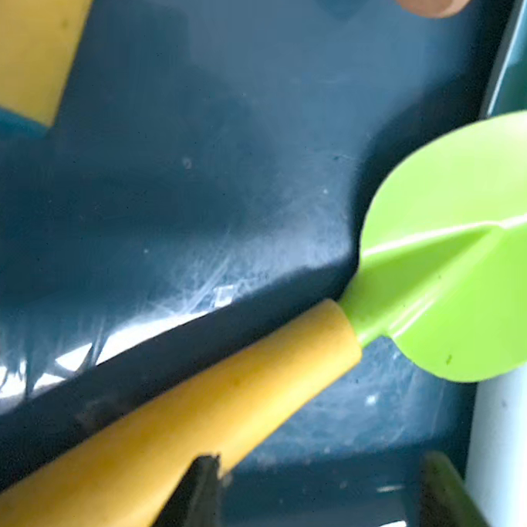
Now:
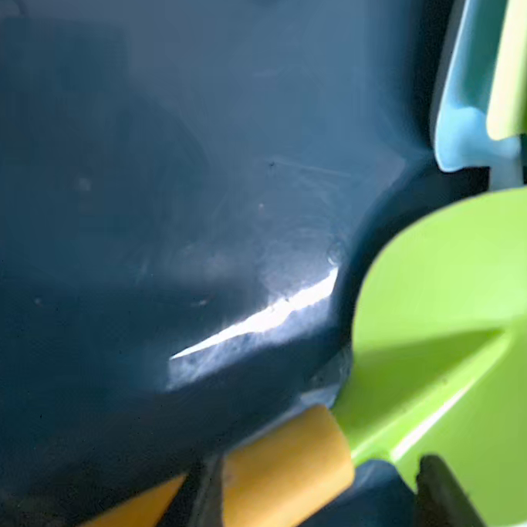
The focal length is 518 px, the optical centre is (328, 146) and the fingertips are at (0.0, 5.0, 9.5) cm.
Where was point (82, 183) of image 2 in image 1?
[184, 161]
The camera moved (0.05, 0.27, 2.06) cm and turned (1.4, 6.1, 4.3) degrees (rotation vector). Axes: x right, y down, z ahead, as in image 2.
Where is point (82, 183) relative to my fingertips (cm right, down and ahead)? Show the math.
In image 1: (184, 161)
Lens distortion: small
Without the rotation = (184, 161) rotated by (-1.4, -6.1, -4.3) degrees = (124, 188)
Disparity in x = 124 - 82 = 42 px
Pixels from centre = 124 - 328 = -204 px
Depth = (focal length × move right - pixels from centre × move ahead) / disparity = (518 × 0.05 - (-204) × 2.06) / 42 = (25.9 - (-420.24)) / 42 = 446.14 / 42 = 10.6 cm
Right of the camera = (x - centre x) × depth / focal length = (82 - 328) × 10.6 / 518 = -5.0 cm
Down from the camera = (y - centre y) × depth / focal length = (183 - 146) × 10.6 / 518 = 0.8 cm
Offset = (right, down, depth) - fingertips = (-5.0, 0.8, 10.6) - (0.0, 5.0, 9.5) = (-5.0, -4.2, 1.1) cm
Between the fingers? no
